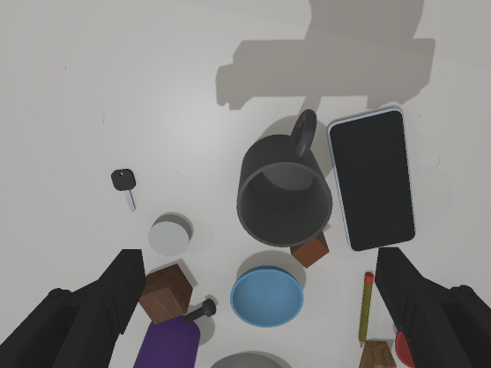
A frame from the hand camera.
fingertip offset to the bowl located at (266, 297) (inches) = 0.4 to the right; 7.4 down; 7.0 forward
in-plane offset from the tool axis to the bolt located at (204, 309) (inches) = 2.4 to the left; 7.6 down
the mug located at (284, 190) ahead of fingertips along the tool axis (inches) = 7.0
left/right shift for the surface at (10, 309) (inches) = 12.0 to the left
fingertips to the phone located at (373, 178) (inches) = 8.3
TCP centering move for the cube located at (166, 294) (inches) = 3.8 to the left; 5.9 down
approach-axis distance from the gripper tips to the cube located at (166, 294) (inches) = 5.6
